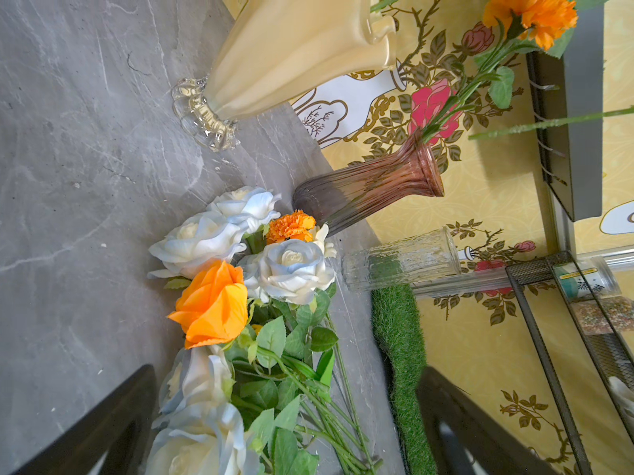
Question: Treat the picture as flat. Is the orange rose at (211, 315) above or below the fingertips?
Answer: above

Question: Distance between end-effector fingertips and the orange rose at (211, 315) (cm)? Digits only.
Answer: 11.4

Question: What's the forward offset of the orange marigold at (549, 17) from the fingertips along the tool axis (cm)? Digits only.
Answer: 23.0

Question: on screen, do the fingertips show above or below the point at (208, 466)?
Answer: above

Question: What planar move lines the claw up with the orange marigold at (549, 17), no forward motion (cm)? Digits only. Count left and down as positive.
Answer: [-23.8, -14.1]

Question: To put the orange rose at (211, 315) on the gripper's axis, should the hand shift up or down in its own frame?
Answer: down

